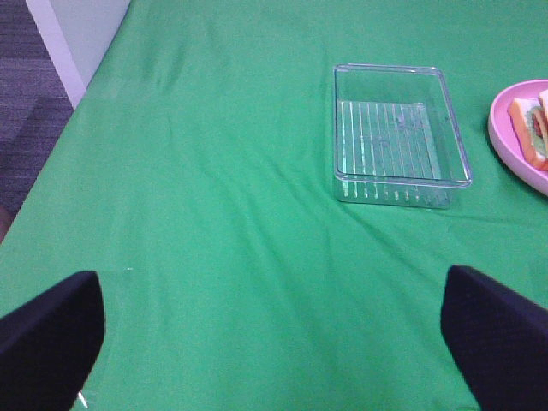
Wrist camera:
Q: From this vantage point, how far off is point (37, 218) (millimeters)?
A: Around 434 mm
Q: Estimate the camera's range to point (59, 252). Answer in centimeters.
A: Around 41.0 cm
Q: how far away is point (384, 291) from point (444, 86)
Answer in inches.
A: Around 10.4 in
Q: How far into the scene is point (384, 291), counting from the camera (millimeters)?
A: Around 389 mm
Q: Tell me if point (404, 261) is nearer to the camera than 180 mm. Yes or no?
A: No
